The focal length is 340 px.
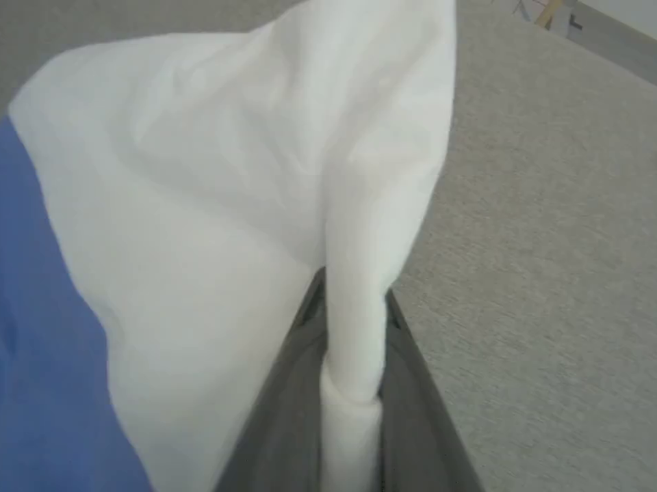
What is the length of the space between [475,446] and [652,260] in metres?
0.152

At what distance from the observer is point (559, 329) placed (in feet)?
0.542

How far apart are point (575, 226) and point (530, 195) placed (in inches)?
1.20

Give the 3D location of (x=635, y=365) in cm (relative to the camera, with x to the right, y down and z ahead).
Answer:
(15.7, 6.1, 16.4)

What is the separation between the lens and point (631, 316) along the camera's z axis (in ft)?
0.565

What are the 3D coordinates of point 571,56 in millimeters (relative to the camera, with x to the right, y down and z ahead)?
(185, -144, 246)

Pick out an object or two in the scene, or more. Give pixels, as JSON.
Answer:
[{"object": "garment", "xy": [204, 206]}]

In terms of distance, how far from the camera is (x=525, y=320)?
165mm

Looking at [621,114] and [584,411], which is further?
[621,114]

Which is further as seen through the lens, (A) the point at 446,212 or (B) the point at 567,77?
(B) the point at 567,77

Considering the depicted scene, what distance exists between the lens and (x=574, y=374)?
0.159m

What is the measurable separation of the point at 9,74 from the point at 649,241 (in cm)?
37.9

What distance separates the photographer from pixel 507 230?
180mm

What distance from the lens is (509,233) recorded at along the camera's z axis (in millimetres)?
179

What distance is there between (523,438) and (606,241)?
120 millimetres

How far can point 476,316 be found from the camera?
16.3 centimetres

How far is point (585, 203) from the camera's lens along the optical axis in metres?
0.192

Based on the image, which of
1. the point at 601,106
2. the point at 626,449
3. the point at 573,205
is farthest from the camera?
the point at 601,106
